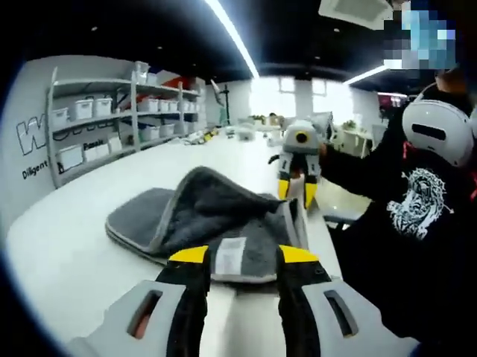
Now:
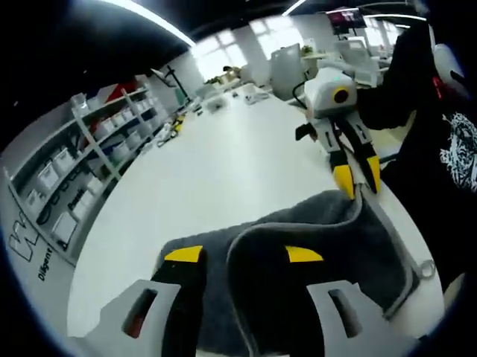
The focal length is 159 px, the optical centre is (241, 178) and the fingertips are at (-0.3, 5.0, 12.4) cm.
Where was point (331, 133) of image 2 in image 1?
[288, 162]
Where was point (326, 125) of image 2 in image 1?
[288, 157]
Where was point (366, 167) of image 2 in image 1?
[303, 191]
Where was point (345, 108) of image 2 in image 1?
[305, 149]
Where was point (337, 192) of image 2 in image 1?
[273, 196]
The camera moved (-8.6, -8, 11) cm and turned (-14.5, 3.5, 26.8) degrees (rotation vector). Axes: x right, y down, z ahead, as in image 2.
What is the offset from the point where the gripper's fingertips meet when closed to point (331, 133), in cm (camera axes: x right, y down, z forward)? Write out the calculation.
Match in image 1: (288, 162)
Lens distortion: too large to triangulate
Depth ≈ 19.3 cm
Right of the camera ≈ 12.7 cm
Down from the camera ≈ -6.4 cm
Offset = (right, down, depth) − fingertips = (12.7, -6.4, 19.3) − (-0.3, 5.0, 12.4) = (13.0, -11.4, 6.9) cm
Between the fingers? no
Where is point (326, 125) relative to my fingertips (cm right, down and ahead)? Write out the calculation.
Match in image 1: (288, 157)
Lens distortion: too large to triangulate
Depth ≈ 19.9 cm
Right of the camera ≈ 12.4 cm
Down from the camera ≈ -7.8 cm
Offset = (right, down, depth) − fingertips = (12.4, -7.8, 19.9) − (-0.3, 5.0, 12.4) = (12.7, -12.8, 7.5) cm
Between the fingers? no
